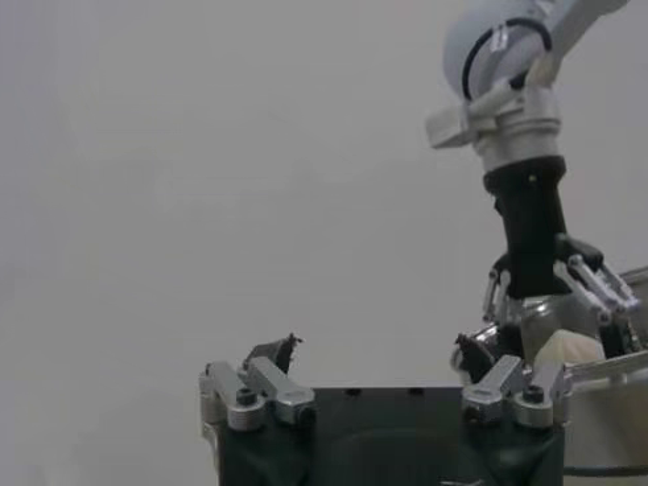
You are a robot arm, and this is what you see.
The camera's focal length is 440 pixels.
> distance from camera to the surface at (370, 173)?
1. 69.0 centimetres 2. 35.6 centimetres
1
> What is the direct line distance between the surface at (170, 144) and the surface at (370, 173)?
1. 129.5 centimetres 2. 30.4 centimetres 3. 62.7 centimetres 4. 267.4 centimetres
2
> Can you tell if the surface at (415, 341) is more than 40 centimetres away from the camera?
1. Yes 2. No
1
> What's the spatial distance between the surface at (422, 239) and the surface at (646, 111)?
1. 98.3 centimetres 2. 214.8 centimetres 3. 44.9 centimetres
3
